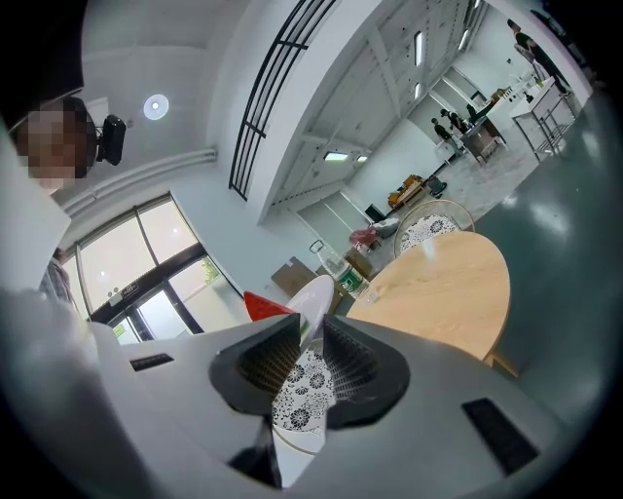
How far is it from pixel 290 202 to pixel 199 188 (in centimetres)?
226.6

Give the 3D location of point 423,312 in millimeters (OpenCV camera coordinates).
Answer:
(264, 159, 279)

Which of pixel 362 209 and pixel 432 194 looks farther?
pixel 362 209

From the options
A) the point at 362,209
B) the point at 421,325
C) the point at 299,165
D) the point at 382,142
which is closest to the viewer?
the point at 421,325

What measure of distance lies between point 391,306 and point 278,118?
2.304 metres

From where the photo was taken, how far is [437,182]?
297.8 cm

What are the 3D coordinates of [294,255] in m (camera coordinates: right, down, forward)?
(-0.357, 0.230, 3.058)

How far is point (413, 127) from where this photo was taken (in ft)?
12.438

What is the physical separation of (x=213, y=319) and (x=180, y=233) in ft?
6.113

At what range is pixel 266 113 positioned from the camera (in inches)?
70.37

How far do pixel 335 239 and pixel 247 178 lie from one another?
2.787m

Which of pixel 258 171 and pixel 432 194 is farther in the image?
pixel 432 194

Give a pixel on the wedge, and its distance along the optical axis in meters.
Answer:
(265, 305), 0.144 meters

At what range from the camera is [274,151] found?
1894 mm

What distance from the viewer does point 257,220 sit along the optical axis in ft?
9.520

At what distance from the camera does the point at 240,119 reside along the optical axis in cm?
209.9

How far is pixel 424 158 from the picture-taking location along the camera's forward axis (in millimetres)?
4141

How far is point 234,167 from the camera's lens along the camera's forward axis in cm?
270.9
